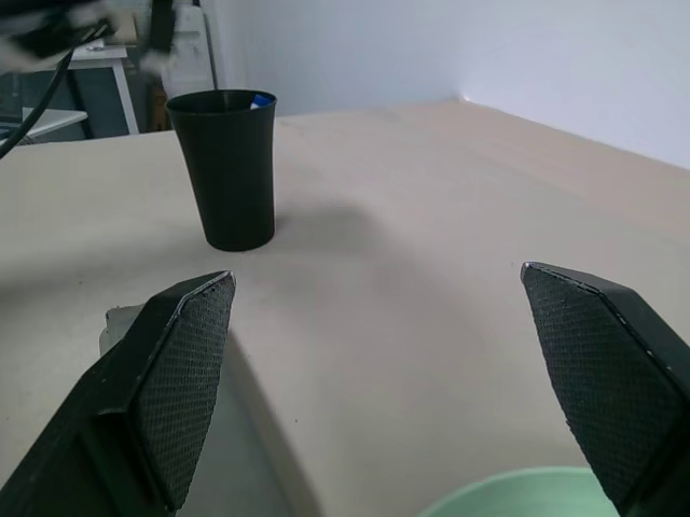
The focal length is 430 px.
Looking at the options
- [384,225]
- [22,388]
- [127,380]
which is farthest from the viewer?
[384,225]

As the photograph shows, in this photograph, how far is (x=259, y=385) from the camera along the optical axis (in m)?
0.235

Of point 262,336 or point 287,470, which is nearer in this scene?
point 287,470

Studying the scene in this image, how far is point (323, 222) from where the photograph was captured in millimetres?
400

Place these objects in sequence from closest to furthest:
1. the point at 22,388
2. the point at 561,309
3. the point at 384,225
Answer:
the point at 561,309, the point at 22,388, the point at 384,225

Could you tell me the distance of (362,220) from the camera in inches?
15.78

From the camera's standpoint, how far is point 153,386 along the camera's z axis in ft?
0.201

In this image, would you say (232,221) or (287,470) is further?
(232,221)

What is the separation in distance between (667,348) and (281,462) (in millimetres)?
173

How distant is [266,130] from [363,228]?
12.4cm

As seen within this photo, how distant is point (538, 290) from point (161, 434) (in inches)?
3.14

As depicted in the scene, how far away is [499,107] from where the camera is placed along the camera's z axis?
793 millimetres

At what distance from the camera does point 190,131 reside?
0.957ft

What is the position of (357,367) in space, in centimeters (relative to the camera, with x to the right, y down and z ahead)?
(0.9, 6.3, 24.6)

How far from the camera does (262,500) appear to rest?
16.6 cm

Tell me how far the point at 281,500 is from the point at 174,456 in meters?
0.121

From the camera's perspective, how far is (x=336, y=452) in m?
0.200

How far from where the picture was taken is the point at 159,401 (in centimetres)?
6.3

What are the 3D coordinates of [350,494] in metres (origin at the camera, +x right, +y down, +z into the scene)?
(0.004, 0.101, 0.180)

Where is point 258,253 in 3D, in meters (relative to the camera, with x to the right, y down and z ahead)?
(-0.070, -0.004, 0.354)

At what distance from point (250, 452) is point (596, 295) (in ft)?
0.521

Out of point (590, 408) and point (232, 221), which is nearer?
point (590, 408)

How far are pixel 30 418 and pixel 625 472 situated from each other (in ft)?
0.864
